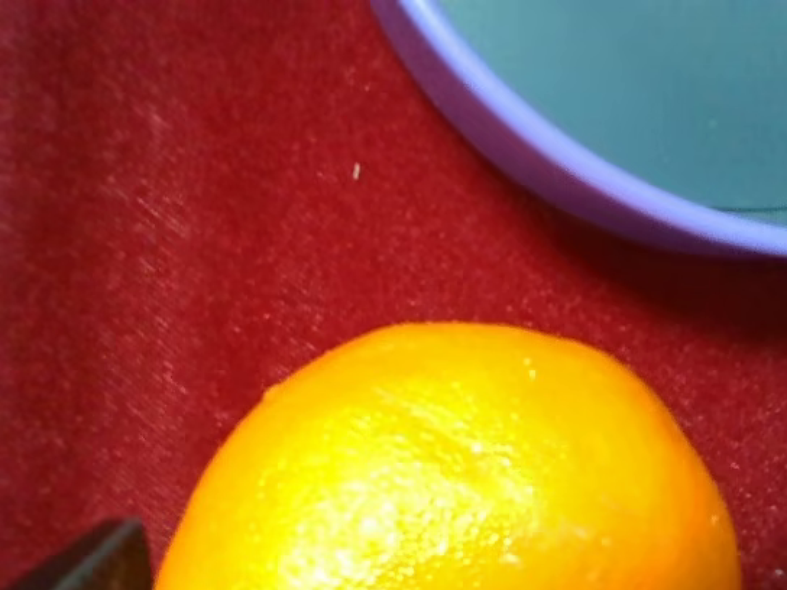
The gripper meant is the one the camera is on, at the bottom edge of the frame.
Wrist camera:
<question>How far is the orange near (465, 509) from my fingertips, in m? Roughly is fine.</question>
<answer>~0.03 metres</answer>
